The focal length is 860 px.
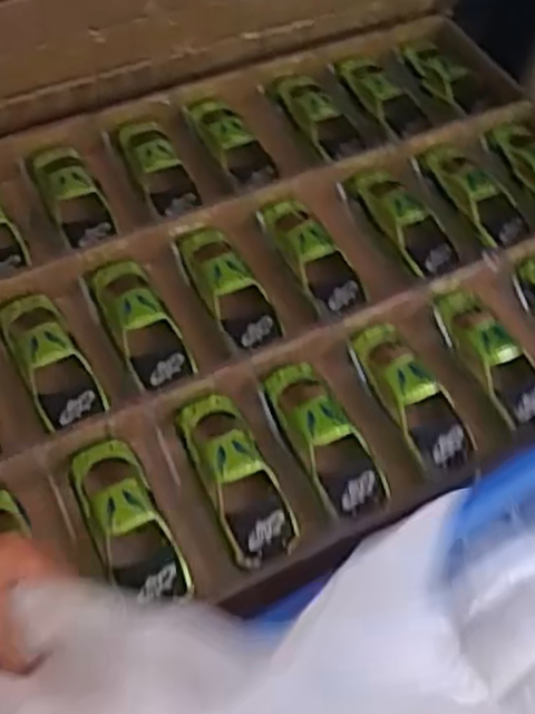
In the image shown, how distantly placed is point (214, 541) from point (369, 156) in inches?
15.05

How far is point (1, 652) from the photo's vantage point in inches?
14.13

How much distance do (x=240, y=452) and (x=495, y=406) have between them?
20.4cm

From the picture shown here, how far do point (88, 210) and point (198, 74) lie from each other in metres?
0.191

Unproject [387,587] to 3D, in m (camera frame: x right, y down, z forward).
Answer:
(0.059, 0.112, 0.431)

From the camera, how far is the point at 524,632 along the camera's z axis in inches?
21.33

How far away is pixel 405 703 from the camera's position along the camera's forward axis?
49.9 cm

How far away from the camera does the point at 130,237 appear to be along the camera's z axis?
0.701 meters

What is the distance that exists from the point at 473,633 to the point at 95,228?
42.8 cm

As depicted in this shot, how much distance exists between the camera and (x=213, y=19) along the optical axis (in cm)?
78.4

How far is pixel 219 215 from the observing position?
2.356 ft

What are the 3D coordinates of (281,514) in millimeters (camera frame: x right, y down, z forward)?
(9, 108, 601)

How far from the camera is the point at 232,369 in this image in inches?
25.16

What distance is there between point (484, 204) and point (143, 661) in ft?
1.820

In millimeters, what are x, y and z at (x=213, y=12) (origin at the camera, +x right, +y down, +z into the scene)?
(-51, -320, 779)

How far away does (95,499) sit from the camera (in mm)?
580

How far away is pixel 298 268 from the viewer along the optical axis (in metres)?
0.719
